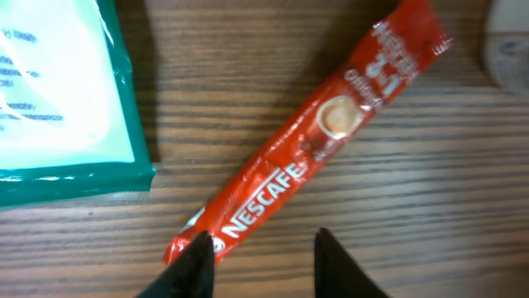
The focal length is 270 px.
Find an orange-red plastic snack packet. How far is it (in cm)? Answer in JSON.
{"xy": [405, 41], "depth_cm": 9.3}
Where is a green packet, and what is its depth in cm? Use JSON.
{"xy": [74, 154], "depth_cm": 9.7}
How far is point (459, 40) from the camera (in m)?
0.112
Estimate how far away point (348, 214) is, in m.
0.149
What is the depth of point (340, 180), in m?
0.137
